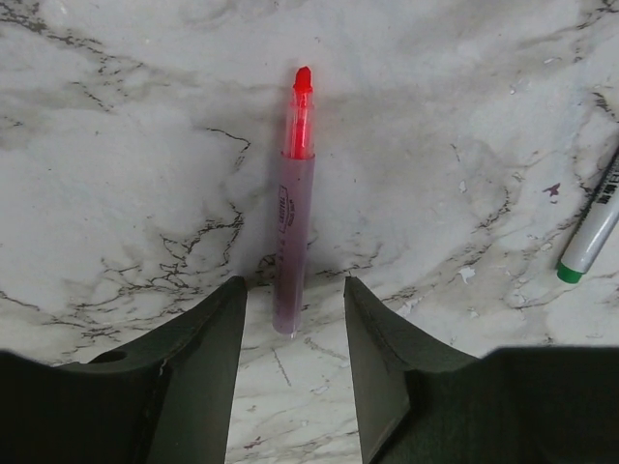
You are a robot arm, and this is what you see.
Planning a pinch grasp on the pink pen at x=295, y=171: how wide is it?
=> 1.1 centimeters
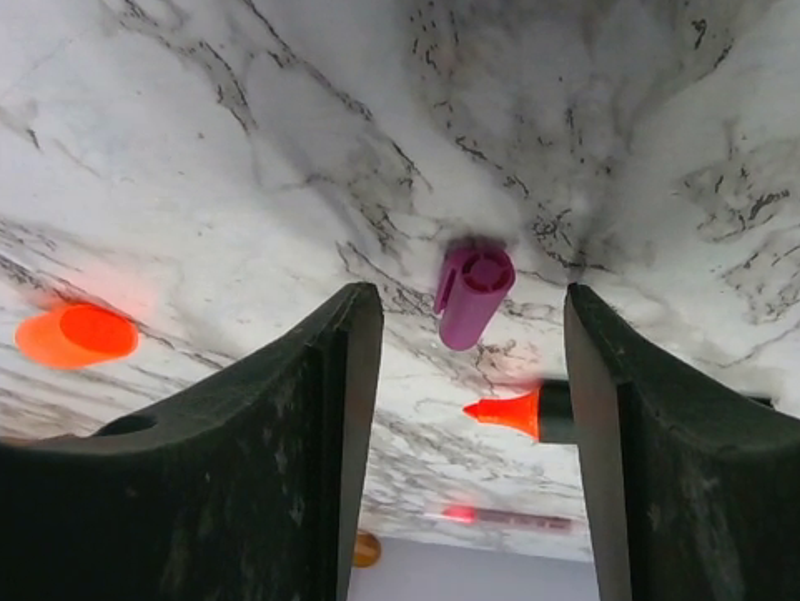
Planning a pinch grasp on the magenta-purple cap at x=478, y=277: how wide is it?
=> 1.5 centimeters
